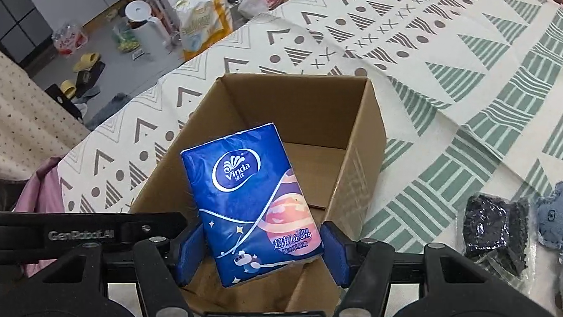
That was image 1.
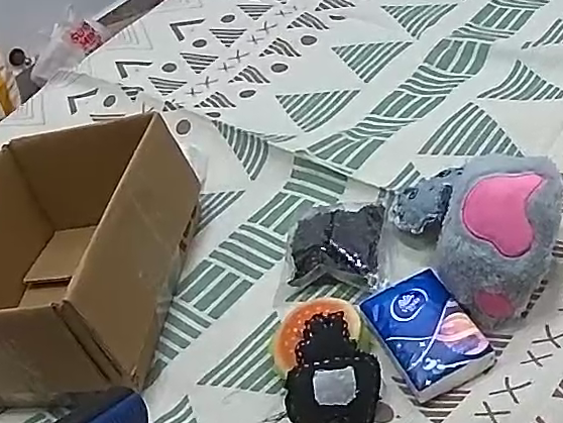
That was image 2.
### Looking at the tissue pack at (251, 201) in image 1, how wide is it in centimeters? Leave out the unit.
4.5

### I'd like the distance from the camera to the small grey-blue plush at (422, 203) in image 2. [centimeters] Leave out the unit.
49.9

